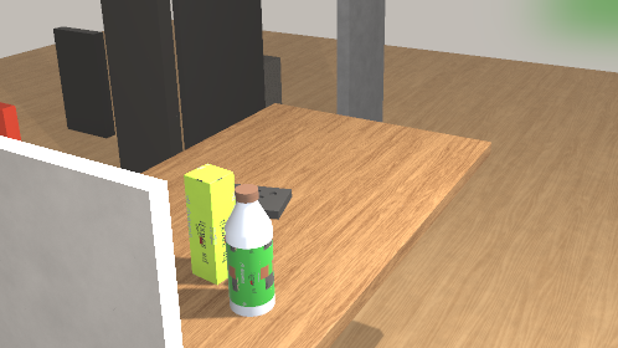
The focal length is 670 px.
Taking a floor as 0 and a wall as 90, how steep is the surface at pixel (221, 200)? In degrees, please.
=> roughly 90°
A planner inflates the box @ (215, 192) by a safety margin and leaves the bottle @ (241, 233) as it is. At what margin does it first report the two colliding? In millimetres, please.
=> roughly 37mm
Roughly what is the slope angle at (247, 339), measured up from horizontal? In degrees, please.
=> roughly 0°
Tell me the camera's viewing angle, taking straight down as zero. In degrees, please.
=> roughly 65°
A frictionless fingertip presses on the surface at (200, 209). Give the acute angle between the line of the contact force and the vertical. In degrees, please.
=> roughly 90°
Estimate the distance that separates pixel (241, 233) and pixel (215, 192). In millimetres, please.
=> roughly 89mm
